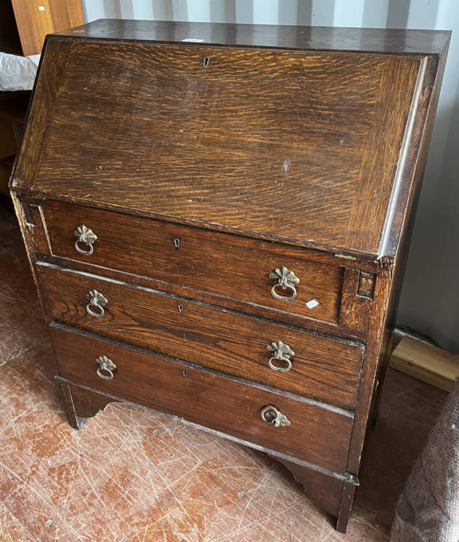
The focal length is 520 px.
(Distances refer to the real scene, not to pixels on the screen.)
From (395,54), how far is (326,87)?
143mm

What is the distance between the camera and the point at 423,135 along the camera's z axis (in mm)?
1060

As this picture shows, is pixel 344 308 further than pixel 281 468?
No

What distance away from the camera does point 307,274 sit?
3.55 feet

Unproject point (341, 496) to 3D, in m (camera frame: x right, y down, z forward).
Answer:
(0.30, 0.60, 1.40)

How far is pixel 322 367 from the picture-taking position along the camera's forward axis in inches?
47.2

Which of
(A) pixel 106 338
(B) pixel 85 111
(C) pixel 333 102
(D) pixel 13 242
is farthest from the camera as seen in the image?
(D) pixel 13 242

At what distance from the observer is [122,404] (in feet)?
6.28

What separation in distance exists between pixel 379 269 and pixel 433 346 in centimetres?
116

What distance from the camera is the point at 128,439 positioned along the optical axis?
1.77 meters

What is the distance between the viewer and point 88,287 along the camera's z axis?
4.60 feet

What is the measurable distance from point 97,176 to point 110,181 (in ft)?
0.13

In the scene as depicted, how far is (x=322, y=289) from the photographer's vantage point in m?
1.09

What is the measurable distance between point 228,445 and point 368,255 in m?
1.01

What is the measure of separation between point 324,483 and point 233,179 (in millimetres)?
851

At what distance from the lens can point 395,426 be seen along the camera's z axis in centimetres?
180

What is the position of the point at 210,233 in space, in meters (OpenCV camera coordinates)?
(-0.04, -0.08, 1.13)

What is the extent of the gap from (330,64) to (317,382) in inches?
27.7

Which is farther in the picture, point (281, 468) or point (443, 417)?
point (281, 468)

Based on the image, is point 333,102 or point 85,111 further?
point 85,111

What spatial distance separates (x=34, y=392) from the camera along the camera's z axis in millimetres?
1960

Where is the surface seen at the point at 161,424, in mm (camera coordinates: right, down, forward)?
(-237, 539, 1822)

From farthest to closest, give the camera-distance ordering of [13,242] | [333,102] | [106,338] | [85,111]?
[13,242]
[106,338]
[85,111]
[333,102]
